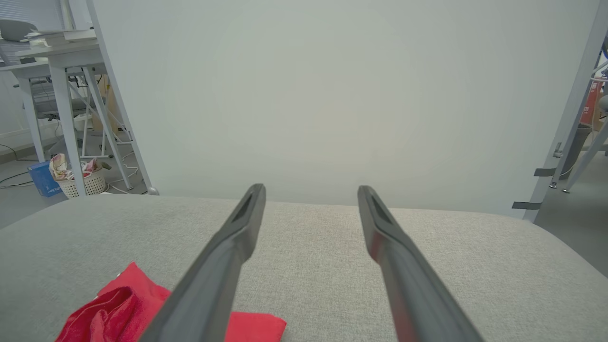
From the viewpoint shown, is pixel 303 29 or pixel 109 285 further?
pixel 303 29

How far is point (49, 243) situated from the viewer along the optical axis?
386mm

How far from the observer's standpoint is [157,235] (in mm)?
389

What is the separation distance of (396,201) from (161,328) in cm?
66.5

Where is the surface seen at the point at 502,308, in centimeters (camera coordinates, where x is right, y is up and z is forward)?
(22.1, -15.3, 24.7)

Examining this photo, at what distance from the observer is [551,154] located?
0.507 meters

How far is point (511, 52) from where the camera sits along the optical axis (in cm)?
45.1

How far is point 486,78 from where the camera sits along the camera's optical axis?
48.1 centimetres

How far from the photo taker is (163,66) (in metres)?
0.655

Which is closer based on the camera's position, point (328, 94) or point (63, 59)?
point (328, 94)

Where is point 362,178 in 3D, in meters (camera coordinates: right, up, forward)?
(0.165, -0.023, 0.643)

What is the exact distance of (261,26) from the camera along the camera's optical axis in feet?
1.800

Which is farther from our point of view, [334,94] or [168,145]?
[168,145]

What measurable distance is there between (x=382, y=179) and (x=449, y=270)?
1.142 feet

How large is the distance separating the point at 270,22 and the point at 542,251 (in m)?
0.669

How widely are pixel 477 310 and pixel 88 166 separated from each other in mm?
1887

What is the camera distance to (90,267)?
0.329 m
